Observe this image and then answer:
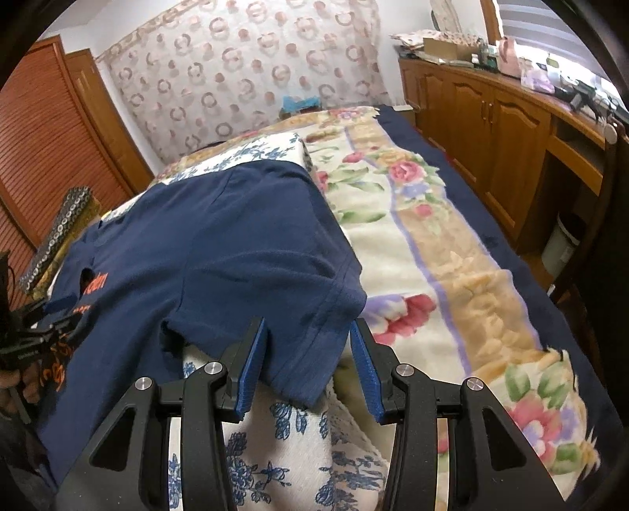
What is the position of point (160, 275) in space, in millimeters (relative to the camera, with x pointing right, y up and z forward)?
(-116, -12, 166)

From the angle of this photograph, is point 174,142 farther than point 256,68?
Yes

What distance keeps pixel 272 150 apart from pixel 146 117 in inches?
88.18

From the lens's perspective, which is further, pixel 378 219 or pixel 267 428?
pixel 378 219

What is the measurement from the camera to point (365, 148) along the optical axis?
781 millimetres

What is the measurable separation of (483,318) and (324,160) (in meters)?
0.687

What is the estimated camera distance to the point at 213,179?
24.6cm

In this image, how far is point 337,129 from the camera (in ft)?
3.168

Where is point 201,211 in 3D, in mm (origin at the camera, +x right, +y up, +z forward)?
(-103, 47, 214)

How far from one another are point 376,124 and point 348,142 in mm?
224

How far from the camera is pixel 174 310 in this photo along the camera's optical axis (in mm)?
138

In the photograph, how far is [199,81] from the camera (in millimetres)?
1434

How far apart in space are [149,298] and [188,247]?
0.174 ft

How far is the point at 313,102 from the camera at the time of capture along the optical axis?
1577mm

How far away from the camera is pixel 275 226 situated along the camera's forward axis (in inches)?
6.59

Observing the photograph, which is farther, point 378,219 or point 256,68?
point 256,68

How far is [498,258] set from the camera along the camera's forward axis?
381 mm

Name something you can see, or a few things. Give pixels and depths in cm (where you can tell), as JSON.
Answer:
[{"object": "white cloth", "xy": [283, 452], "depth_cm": 7.8}, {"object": "rose-patterned blanket", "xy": [433, 236], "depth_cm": 46.2}, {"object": "shirt", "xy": [236, 236], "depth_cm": 17.3}, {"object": "pale bin", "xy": [562, 244]}]
